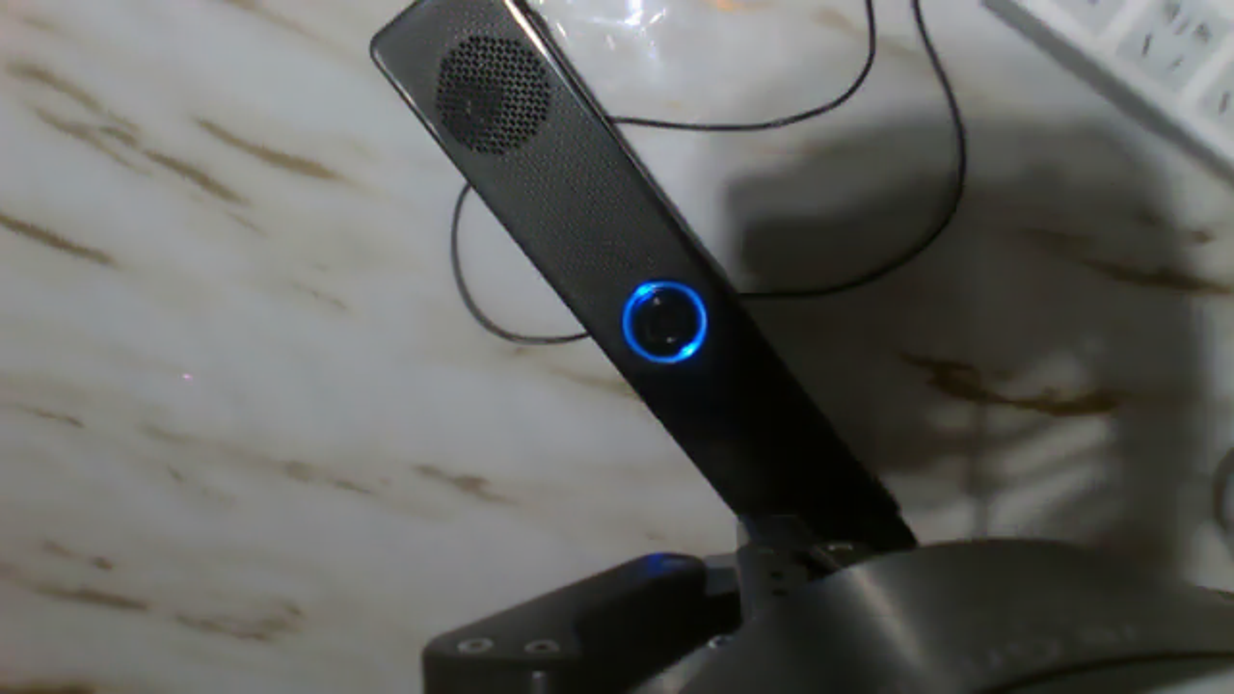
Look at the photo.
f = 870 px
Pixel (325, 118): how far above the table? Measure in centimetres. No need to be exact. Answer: Its height is 0 cm.
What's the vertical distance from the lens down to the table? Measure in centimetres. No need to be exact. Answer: The camera is at 41 cm.
